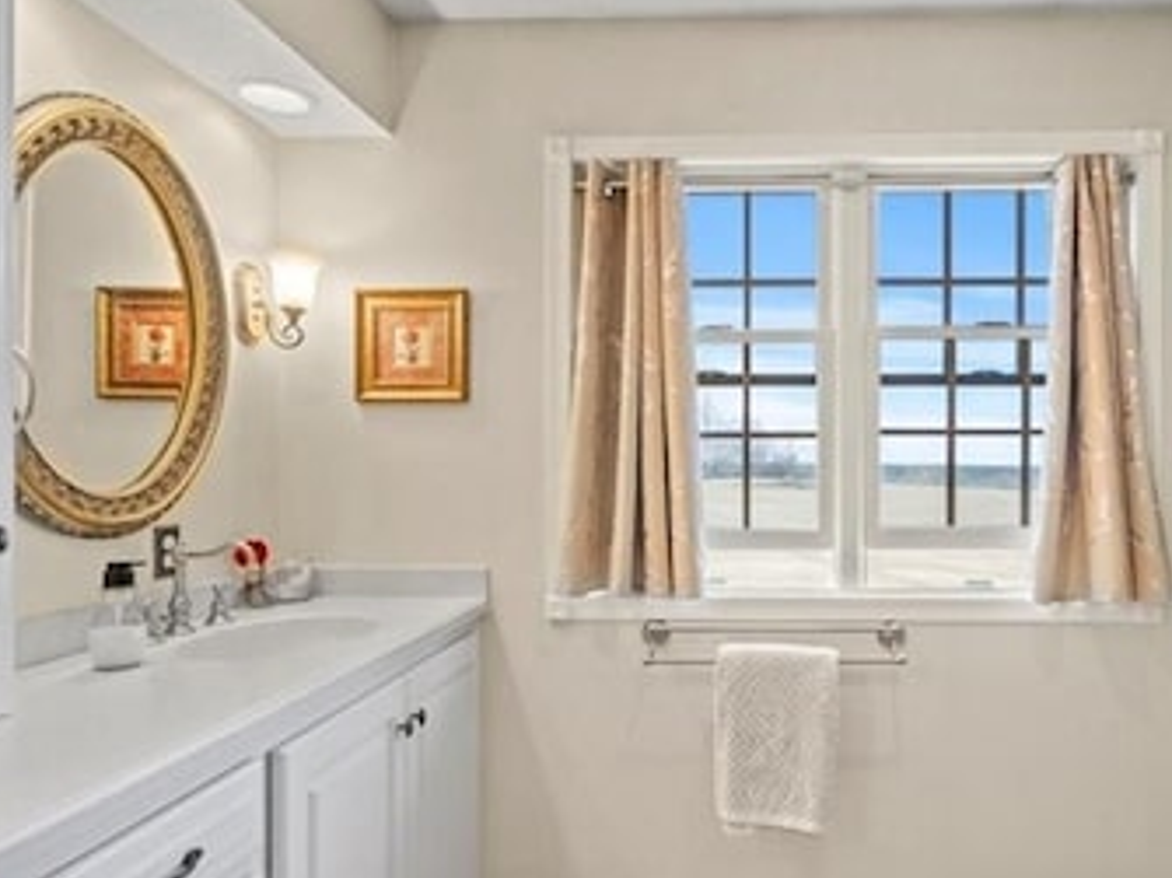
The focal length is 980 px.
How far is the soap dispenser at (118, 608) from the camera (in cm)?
192.7
